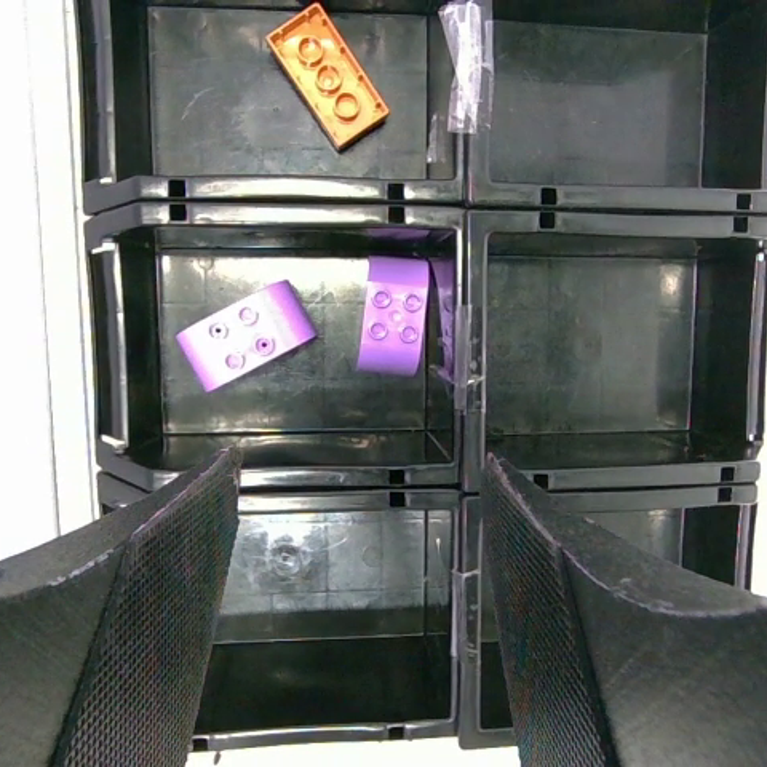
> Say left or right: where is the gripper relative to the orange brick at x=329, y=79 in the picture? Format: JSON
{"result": "right"}
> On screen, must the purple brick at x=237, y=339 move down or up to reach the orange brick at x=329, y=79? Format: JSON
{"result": "up"}
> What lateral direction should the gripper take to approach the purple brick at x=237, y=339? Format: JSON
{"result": "left"}
